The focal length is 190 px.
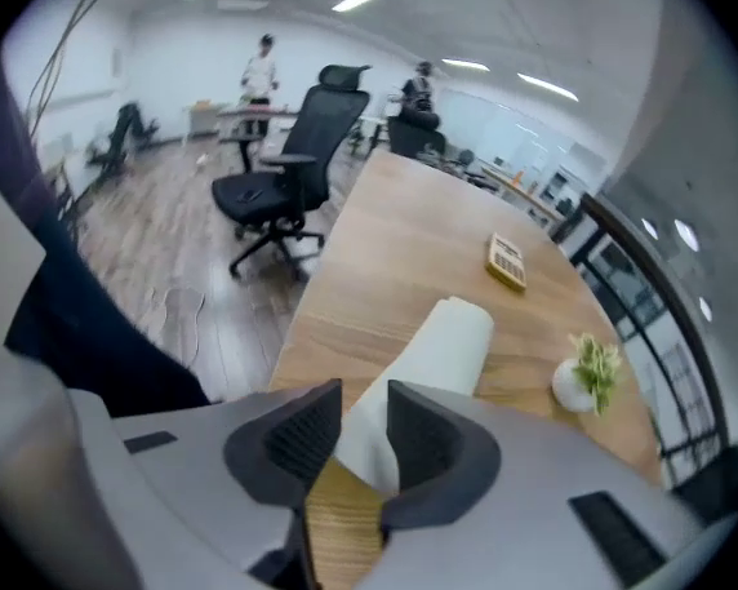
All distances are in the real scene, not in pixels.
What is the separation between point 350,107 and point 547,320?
115.7 cm

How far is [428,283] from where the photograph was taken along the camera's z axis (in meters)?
0.222

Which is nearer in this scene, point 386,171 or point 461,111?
point 386,171

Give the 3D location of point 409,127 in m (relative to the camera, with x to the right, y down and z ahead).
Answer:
(0.288, -1.175, 1.094)

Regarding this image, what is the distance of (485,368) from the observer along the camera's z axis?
16.5 cm

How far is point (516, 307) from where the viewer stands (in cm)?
23.9

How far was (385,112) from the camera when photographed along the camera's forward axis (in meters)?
4.313

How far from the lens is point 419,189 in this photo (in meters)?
0.450

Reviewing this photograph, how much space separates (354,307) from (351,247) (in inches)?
3.47

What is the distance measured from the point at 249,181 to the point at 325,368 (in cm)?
122.3

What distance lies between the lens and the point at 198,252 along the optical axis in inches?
44.01

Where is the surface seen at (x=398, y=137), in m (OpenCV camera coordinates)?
(0.196, -1.051, 1.080)

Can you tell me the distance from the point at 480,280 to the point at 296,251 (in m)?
1.321

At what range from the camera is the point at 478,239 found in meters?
0.346

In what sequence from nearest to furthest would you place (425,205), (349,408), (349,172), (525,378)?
(349,408), (525,378), (425,205), (349,172)

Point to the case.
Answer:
[444,347]

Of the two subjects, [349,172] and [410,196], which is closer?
[410,196]

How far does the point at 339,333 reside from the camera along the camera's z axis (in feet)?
0.511
